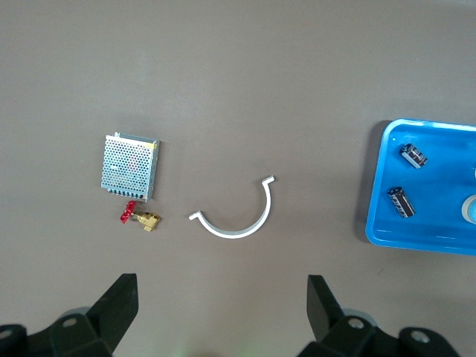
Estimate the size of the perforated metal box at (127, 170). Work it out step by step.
Actual size ≈ 12.7 cm
Edges: (124, 195), (133, 135)
Size in pixels = √((133 − 124)² + (195 − 135)²) = 61 px
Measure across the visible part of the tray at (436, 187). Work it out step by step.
Actual size ≈ 26.0 cm
Edges: (420, 249), (432, 122)
Size in pixels = √((432 − 420)² + (249 − 122)²) = 128 px
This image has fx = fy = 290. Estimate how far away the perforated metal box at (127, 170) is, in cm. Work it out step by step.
Depth = focal length × actual size ÷ size in pixels = 290 × 12.7 ÷ 61 = 60.4 cm
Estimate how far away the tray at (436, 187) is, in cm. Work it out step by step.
Depth = focal length × actual size ÷ size in pixels = 290 × 26.0 ÷ 128 = 58.9 cm
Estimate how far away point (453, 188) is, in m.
0.606
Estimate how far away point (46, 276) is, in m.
0.669
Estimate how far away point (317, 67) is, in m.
0.576
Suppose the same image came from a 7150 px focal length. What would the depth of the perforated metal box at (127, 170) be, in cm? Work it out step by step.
Depth = focal length × actual size ÷ size in pixels = 7150 × 12.7 ÷ 61 = 1488.6 cm
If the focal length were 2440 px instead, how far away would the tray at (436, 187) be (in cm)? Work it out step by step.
Depth = focal length × actual size ÷ size in pixels = 2440 × 26.0 ÷ 128 = 495.6 cm
